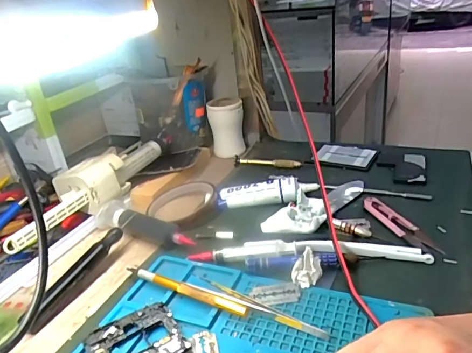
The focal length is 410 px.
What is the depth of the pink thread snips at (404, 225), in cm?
41.4
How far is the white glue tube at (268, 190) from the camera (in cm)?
47.4
